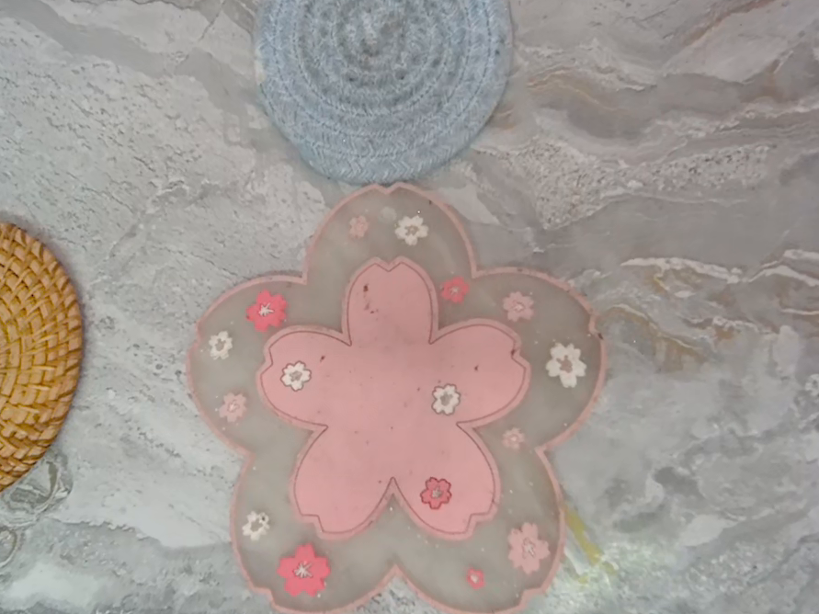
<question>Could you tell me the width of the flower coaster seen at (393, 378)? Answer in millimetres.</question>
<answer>Roughly 148 millimetres.</answer>
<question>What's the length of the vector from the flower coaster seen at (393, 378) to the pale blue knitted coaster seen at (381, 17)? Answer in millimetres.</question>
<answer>~140 millimetres</answer>
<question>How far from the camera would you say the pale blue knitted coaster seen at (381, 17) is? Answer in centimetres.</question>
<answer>I'd estimate 25.6 centimetres.</answer>
